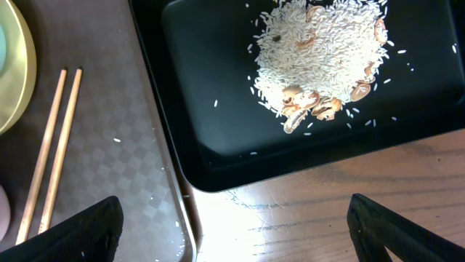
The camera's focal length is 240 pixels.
how much to move the arm left or right and up or down so it lines up with the black tray located at (196, 32)
Use cm. Tell me briefly. Roughly 3.3 centimeters to the left and 6.3 centimeters up.
Left or right: where is the chopstick located at (41, 162) relative to the jaws? Tell me briefly. Should be left.
Along the approach direction, how far is the chopstick located at (41, 162) past the fingertips? Use cm. Tell me briefly. Approximately 13.8 centimeters.
Would the black tray located at (196, 32) remain out ahead of the end effector after it moves 8 centimeters forward? Reply YES or NO. YES
